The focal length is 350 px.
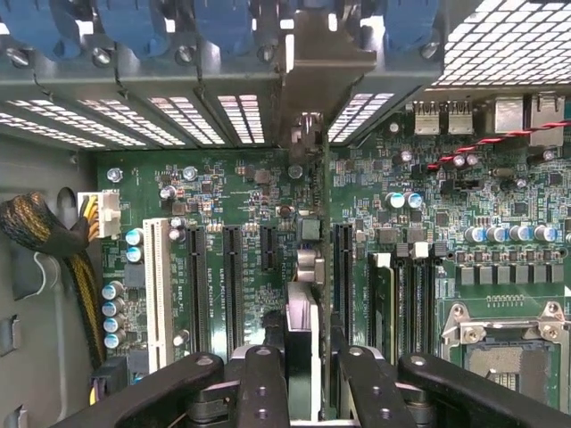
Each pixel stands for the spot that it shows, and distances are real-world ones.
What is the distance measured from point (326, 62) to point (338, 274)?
13.3 centimetres

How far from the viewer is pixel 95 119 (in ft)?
0.410

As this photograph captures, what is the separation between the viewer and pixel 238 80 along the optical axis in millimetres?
91

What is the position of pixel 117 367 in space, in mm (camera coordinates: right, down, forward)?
(-91, 81, 189)

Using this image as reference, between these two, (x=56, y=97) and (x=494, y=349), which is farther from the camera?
(x=494, y=349)

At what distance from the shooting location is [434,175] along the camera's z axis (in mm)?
196

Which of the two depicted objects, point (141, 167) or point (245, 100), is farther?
point (141, 167)

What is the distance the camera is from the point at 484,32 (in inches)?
4.35

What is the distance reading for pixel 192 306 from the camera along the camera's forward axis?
0.198 m

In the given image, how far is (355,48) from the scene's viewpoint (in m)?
0.086

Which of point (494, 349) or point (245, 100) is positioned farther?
point (494, 349)

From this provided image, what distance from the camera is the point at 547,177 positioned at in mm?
201

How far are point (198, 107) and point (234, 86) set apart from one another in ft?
0.076

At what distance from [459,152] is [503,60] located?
0.163 feet

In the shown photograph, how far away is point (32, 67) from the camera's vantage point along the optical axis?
8.6cm

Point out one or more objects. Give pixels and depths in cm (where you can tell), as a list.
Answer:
- motherboard [224, 224]: 19.8 cm
- gpu [303, 342]

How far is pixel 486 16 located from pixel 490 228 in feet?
0.432

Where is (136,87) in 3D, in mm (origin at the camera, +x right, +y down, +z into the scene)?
(-39, -35, 93)
